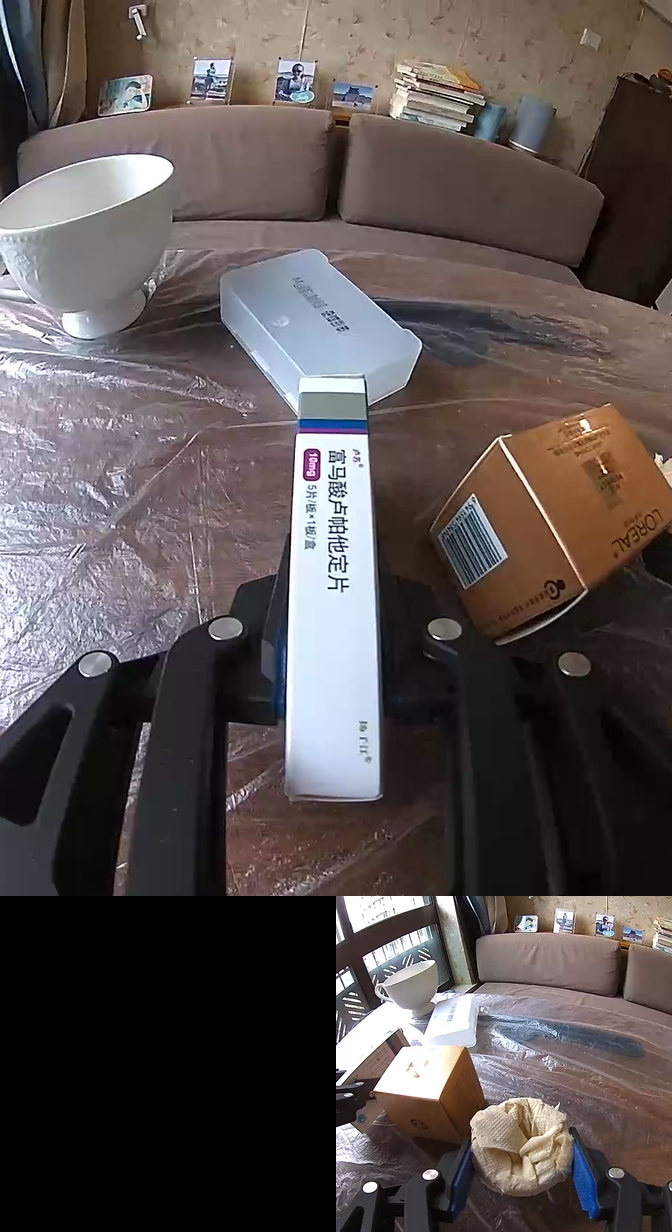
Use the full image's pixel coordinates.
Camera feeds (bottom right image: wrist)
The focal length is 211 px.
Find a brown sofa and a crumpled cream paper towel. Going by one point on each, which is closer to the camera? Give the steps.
Brown sofa: at (551, 963), depth ≈ 109.9 cm
Crumpled cream paper towel: at (522, 1144), depth ≈ 10.3 cm
Depths: 10.3 < 109.9
Closer to the camera: crumpled cream paper towel
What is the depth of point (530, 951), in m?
1.10
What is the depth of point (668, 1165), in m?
0.12
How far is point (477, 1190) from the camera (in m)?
0.13
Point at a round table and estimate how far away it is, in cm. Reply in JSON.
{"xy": [670, 1110], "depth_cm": 14.8}
